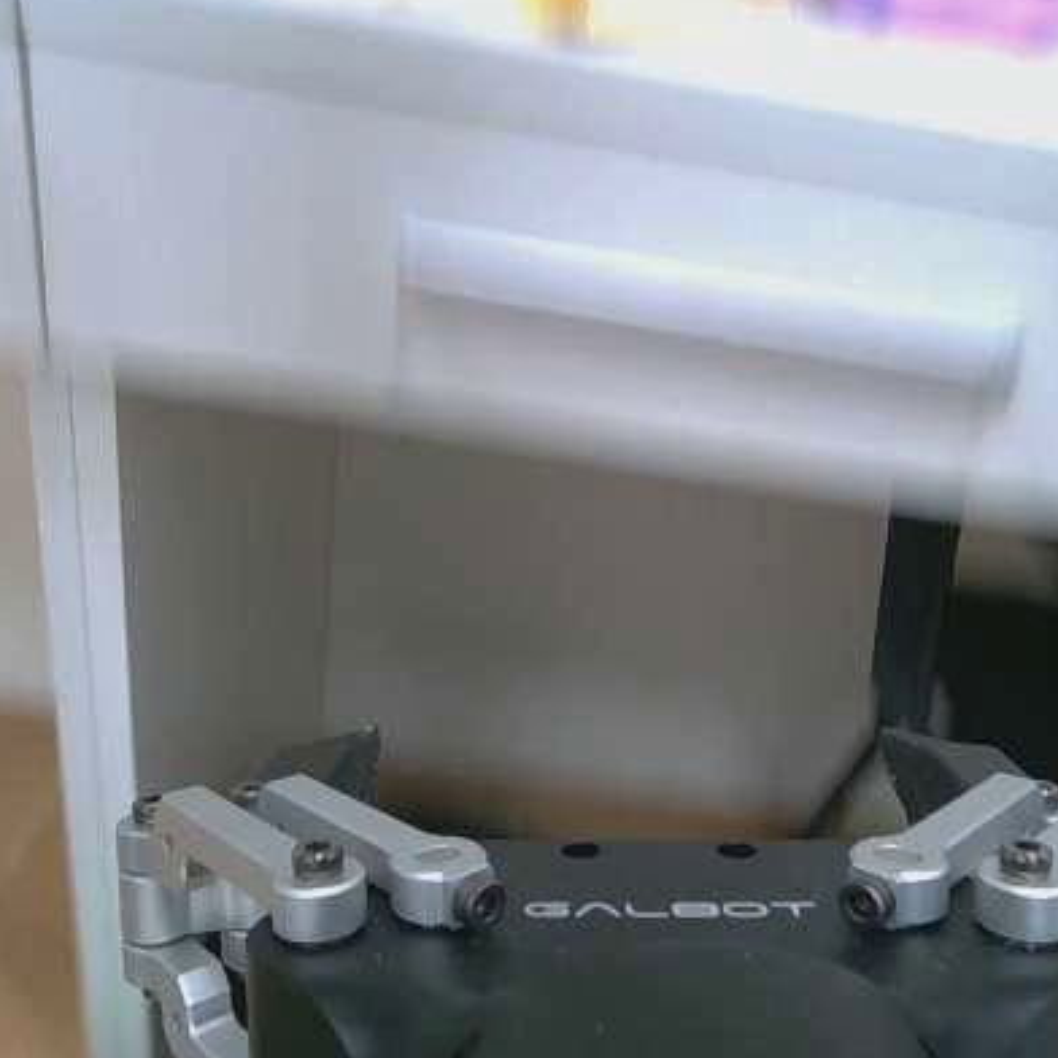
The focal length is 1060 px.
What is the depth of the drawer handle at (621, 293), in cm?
37.7
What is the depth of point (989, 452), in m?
0.401
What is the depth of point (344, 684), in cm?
104.5
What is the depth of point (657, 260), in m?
0.372
